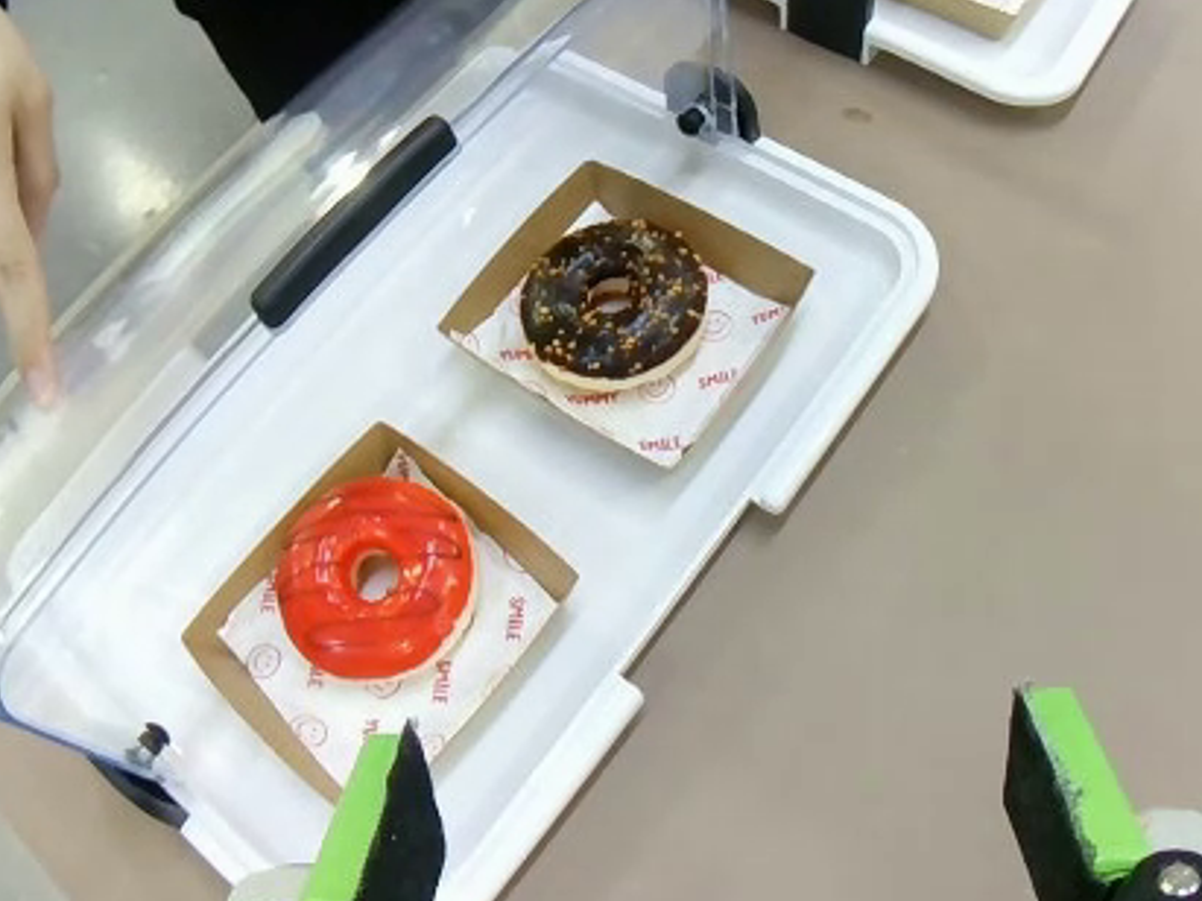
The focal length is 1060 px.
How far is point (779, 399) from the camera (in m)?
0.509
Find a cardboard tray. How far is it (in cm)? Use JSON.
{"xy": [381, 440], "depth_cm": 48.7}
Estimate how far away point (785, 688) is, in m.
0.458
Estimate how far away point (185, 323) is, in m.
0.339
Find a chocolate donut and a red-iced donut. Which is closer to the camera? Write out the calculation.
Chocolate donut: pixel (615, 305), depth ≈ 51.6 cm
Red-iced donut: pixel (355, 636), depth ≈ 43.6 cm
Compare the depths: 43.6 < 51.6
Closer to the camera: red-iced donut
